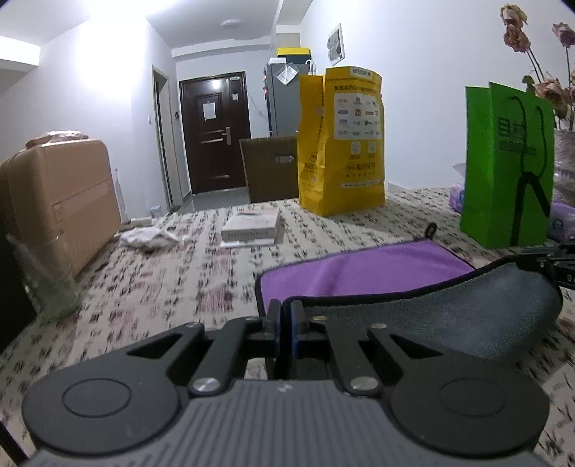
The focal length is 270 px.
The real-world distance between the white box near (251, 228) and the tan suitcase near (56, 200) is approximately 33.3 centimeters.
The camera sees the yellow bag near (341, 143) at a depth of 49.1 centimeters.
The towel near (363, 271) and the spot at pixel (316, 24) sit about 305.3 centimeters from each other.
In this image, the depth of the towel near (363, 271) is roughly 32.3 centimeters.
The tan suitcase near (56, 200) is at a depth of 29.8 centimeters.
